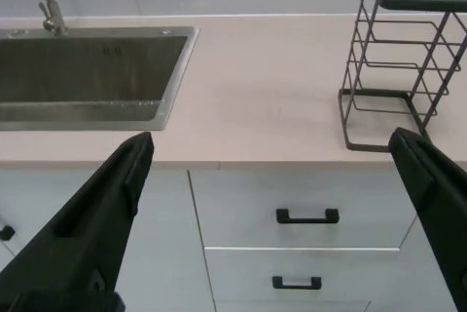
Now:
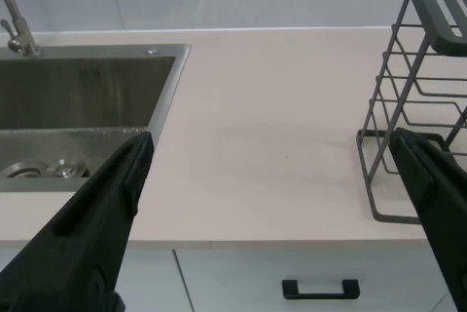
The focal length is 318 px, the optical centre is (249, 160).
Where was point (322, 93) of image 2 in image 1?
[311, 64]
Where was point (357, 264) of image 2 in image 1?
[337, 192]
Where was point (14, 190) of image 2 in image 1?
[61, 129]
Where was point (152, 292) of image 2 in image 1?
[168, 220]
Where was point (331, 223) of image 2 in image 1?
[313, 151]
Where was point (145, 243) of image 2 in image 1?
[165, 164]
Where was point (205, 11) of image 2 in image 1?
[212, 0]
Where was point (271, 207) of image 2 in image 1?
[267, 140]
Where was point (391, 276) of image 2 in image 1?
[364, 205]
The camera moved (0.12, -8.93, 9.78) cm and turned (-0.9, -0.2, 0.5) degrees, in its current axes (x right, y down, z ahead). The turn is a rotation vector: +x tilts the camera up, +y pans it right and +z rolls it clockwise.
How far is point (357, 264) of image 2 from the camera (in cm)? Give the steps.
Same point in image 1: (337, 192)
Lens distortion: small
Without the rotation = (337, 192) rotated by (0.9, 0.2, -0.5) degrees = (338, 186)
Disparity in y = 186 - 264 = -78 px
Pixels from centre = 186 - 160 = 26 px
Depth = (focal length · move down - pixels from centre · move ahead) / disparity = (318 · (-8.93) - 26 · 9.78) / (-78) = (-2839.74 - 254.28) / (-78) = -3094.02 / (-78) = 39.7 cm
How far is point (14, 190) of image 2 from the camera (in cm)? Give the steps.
Same point in image 1: (61, 129)
Lens distortion: small
Without the rotation = (61, 129) rotated by (0.9, 0.2, -0.5) degrees = (62, 126)
Disparity in y = 126 - 190 = -64 px
Pixels from centre = 126 - 160 = -34 px
Depth = (focal length · move down - pixels from centre · move ahead) / disparity = (318 · (-8.93) - (-34) · 9.78) / (-64) = (-2839.74 - (-332.52)) / (-64) = -2507.22 / (-64) = 39.2 cm
